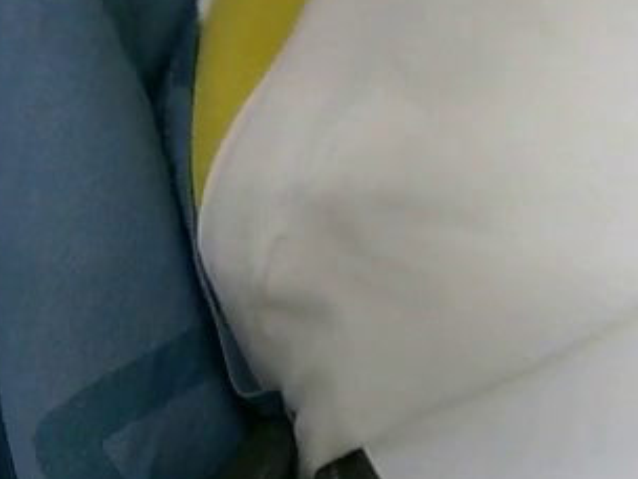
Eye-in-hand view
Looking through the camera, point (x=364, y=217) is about 16 centimeters away.
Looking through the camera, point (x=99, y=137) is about 14 centimeters away.
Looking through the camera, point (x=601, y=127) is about 17 centimeters away.
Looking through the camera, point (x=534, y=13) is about 17 centimeters away.
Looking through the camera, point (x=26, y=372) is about 13 centimeters away.
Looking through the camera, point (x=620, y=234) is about 17 centimeters away.
